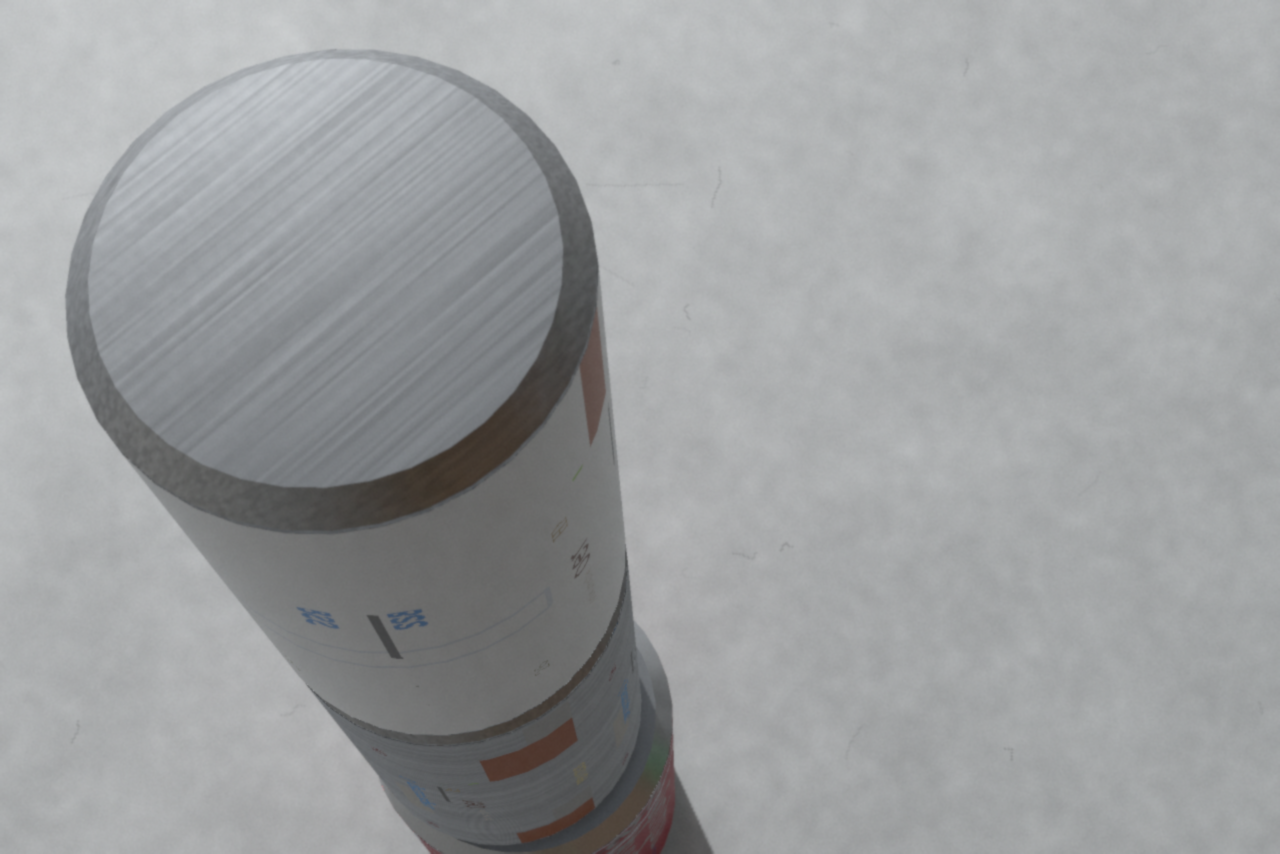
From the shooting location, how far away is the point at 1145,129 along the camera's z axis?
2.089 ft

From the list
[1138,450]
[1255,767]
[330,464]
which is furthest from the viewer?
[1138,450]

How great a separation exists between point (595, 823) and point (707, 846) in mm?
114

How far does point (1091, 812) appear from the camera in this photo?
555mm

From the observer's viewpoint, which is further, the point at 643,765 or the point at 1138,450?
the point at 1138,450

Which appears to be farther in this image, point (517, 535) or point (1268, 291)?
point (1268, 291)

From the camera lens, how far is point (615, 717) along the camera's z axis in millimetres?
393

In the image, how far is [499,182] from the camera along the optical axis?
23.4cm

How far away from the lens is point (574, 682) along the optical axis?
1.112 ft

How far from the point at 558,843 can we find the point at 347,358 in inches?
9.65

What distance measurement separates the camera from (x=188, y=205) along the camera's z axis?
0.767ft

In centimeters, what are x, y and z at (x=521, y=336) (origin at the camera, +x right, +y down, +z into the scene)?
(-1.4, -1.1, 22.6)

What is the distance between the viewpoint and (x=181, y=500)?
0.739ft

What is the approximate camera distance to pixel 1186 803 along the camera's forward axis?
1.821 feet

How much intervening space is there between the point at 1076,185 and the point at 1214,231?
4.7cm

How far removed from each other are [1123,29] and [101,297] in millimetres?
496

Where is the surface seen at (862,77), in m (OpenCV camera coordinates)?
(0.076, -0.119, 0.647)
